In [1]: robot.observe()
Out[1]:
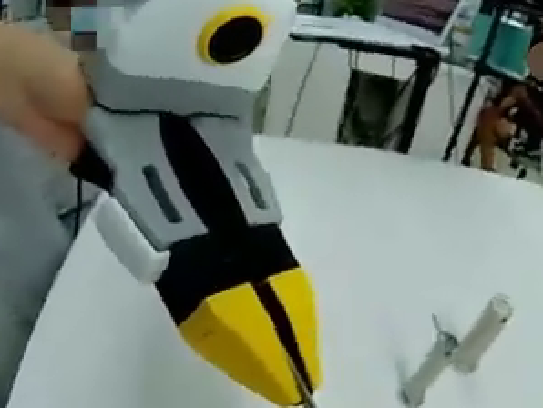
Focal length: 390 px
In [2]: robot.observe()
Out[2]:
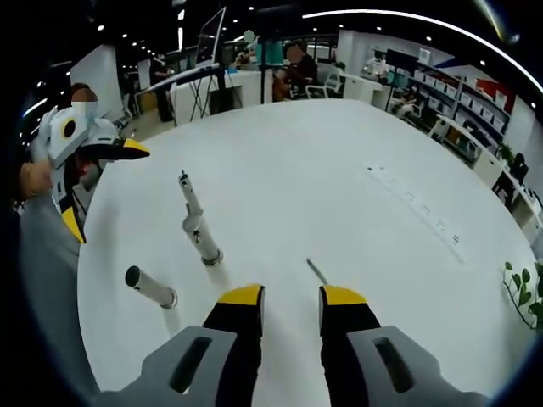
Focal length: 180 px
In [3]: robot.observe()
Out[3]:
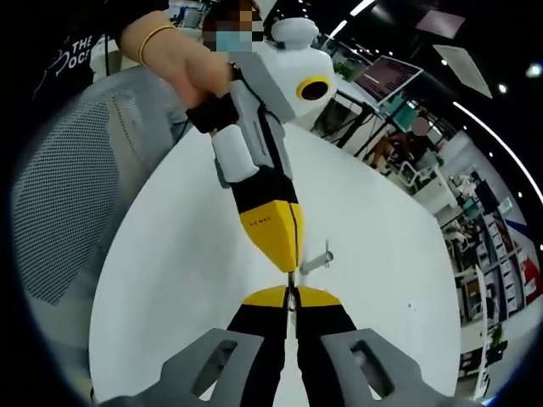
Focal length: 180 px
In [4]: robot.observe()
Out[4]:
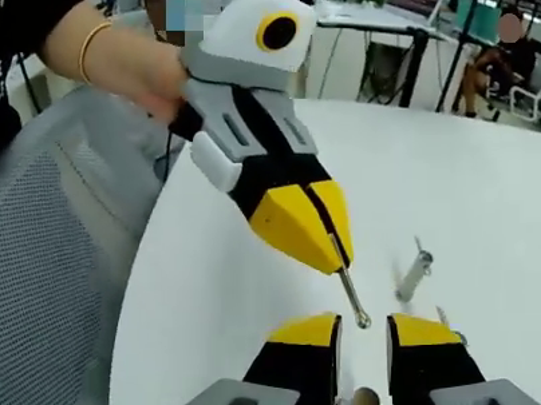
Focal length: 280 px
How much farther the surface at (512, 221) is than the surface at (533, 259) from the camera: 5 cm.
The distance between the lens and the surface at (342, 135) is 44 cm.
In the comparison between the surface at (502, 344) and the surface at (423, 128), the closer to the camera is the surface at (502, 344).
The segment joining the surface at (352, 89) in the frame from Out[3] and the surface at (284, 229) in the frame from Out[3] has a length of 67 cm.
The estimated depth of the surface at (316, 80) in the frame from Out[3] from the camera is 11 cm.
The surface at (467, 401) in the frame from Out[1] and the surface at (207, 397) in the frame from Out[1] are 18 cm apart.
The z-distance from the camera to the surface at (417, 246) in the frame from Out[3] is 46 cm.
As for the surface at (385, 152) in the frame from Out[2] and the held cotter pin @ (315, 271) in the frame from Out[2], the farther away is the surface at (385, 152) in the frame from Out[2].
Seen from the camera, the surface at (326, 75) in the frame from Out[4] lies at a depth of 189 cm.
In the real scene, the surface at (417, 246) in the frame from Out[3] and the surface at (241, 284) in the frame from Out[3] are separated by 55 cm, point to point.
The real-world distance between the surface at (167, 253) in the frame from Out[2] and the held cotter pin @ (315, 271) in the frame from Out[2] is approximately 18 cm.
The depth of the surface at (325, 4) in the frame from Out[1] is 396 cm.
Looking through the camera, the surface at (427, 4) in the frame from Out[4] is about 43 cm away.
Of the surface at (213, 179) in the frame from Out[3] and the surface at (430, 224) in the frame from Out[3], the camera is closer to the surface at (213, 179) in the frame from Out[3].
